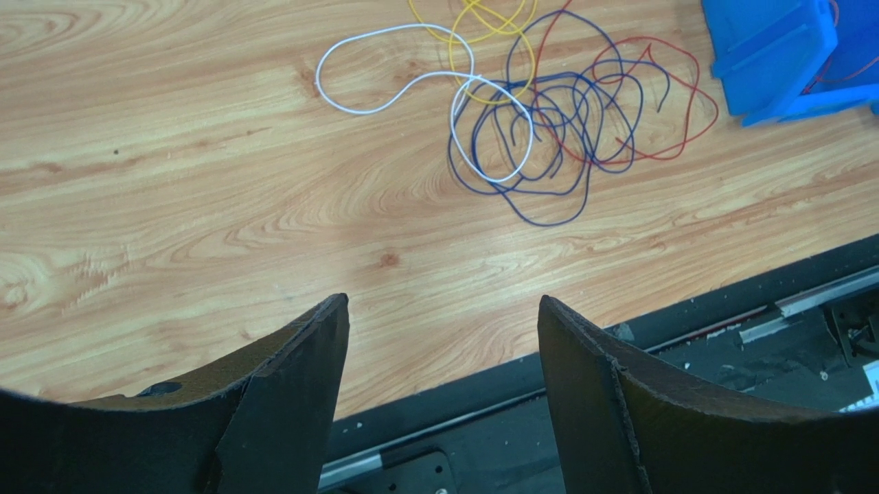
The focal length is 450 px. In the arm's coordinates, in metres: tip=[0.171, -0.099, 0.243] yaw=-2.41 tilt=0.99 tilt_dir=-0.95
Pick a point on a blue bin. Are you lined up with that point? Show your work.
Blue bin: at (777, 36)
Where the gripper would land, going straight down: (399, 301)
Error right in the image ≈ 0.312 m
Error up in the image ≈ 0.229 m
Image right, in the arm's axes = (cos(yaw), sin(yaw)) = (cos(-2.41), sin(-2.41)) = (-0.744, -0.668)
Image up, in the arm's axes = (-sin(yaw), cos(yaw)) = (0.668, -0.744)
Move = error right · image right + error up · image up = 0.312 · (-0.744, -0.668) + 0.229 · (0.668, -0.744) = (-0.079, -0.379) m
Target = tip + move = (0.171, -0.099) + (-0.079, -0.379) = (0.092, -0.478) m
Length of the move = √((-0.079)² + (-0.379)²) = 0.387 m
Lined up (within 0.02 m)? 0.387 ≥ 0.02, so no
